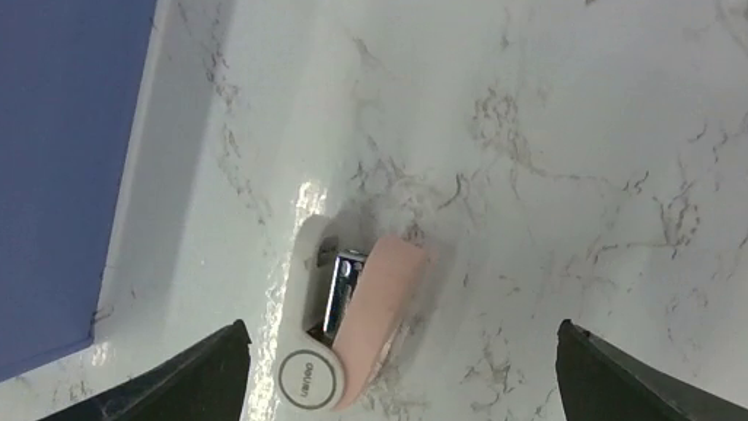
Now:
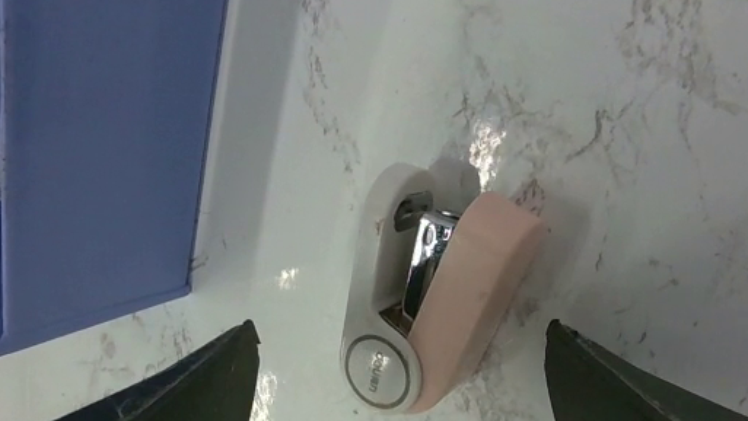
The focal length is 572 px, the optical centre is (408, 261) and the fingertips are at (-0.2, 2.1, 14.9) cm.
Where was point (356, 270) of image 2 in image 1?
[287, 298]
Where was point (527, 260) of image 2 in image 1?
[416, 282]
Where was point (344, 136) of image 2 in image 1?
[257, 195]
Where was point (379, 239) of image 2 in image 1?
[307, 272]
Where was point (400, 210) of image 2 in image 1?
[320, 250]
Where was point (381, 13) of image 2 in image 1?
[288, 101]
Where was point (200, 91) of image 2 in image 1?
[115, 158]
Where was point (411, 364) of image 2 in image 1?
[337, 370]
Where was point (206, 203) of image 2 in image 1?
[113, 258]
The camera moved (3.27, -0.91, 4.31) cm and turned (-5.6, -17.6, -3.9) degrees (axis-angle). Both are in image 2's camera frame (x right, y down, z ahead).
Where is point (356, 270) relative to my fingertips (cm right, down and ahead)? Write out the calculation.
Same point in image 1: (287, 298)
Lens distortion: small
Corrected for the turn = (287, 298) rotated by (5.6, 17.6, 3.9) degrees = (464, 239)
Disparity in x = 464 - 356 = 108 px
Pixels from centre = 464 - 408 = 56 px
Depth = (focal length * move right - pixels from centre * move ahead) / disparity = (572 * 3.27 - 56 * 4.31) / 108 = (1870.44 - 241.36) / 108 = 1629.08 / 108 = 15.1 cm
Right of the camera = (x - centre x) * depth / focal length = (356 - 408) * 15.1 / 572 = -1.4 cm
Down from the camera = (y - centre y) * depth / focal length = (270 - 261) * 15.1 / 572 = 0.2 cm
From the fingertips = (right, down, depth) - fingertips = (-1.4, 0.2, 15.1) - (-0.2, 2.1, 14.9) = (-1.2, -1.9, 0.2) cm
Between the fingers? no
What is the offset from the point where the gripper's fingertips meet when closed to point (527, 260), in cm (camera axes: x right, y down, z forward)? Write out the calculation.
Same point in image 1: (416, 282)
Lens distortion: small
Corrected for the turn = (416, 282) rotated by (5.6, 17.6, 3.9) degrees = (599, 232)
Disparity in x = 599 - 527 = 72 px
Pixels from centre = 599 - 408 = 191 px
Depth = (focal length * move right - pixels from centre * move ahead) / disparity = (572 * 3.27 - 191 * 4.31) / 72 = (1870.44 - 823.21) / 72 = 1047.23 / 72 = 14.5 cm
Right of the camera = (x - centre x) * depth / focal length = (527 - 408) * 14.5 / 572 = 3.0 cm
Down from the camera = (y - centre y) * depth / focal length = (260 - 261) * 14.5 / 572 = 0.0 cm
From the fingertips = (right, down, depth) - fingertips = (3.0, 0.0, 14.5) - (-0.2, 2.1, 14.9) = (3.2, -2.1, -0.4) cm
Between the fingers? maybe
